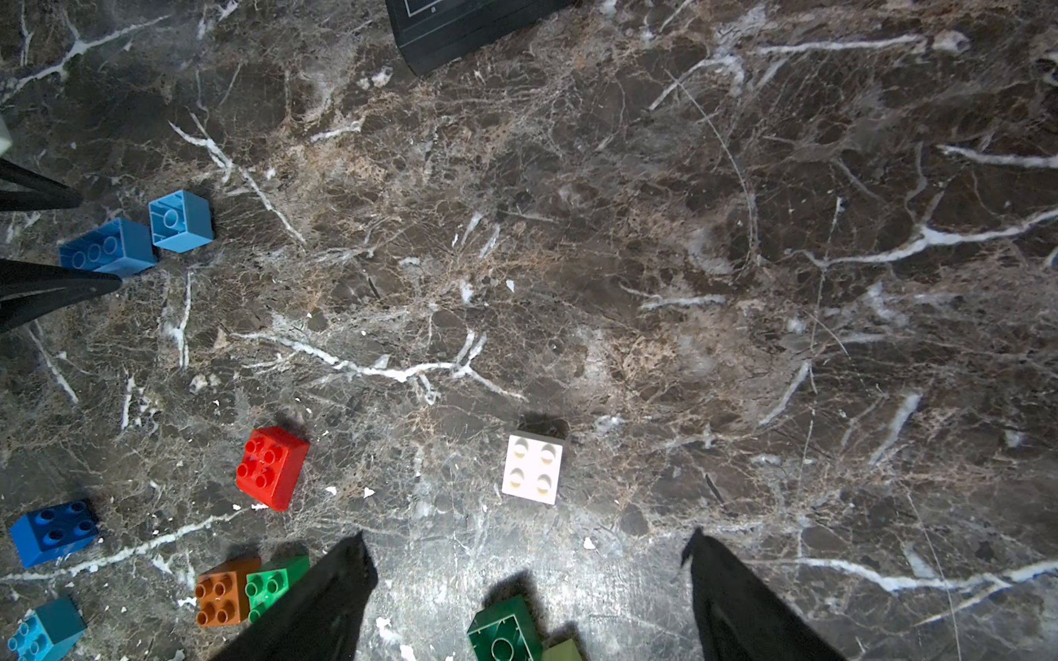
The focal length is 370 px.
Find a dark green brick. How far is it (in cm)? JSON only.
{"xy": [503, 629], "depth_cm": 21.5}
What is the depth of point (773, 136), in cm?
22.0
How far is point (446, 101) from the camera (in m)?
0.263
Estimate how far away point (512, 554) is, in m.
0.234
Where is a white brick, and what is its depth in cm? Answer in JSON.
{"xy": [533, 469], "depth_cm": 21.5}
